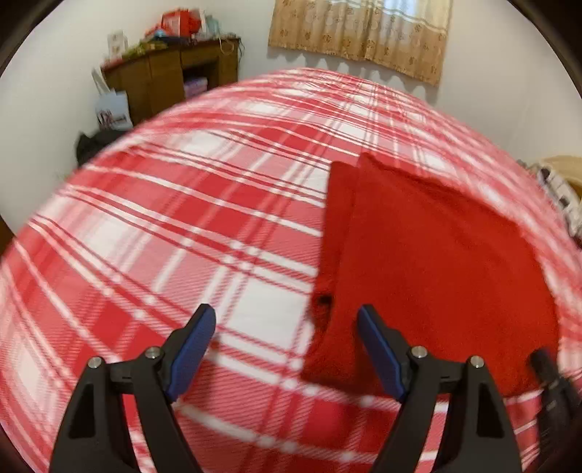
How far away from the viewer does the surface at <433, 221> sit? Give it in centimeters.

Looks like 19.2cm.

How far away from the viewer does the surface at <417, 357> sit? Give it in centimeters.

Looks like 6.8cm.

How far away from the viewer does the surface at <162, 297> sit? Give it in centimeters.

Looks like 14.1cm.

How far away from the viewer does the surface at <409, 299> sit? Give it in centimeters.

Looks like 13.6cm.

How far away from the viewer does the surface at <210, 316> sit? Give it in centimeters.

Looks like 11.3cm.

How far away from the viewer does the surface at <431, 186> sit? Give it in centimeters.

Looks like 23.5cm.

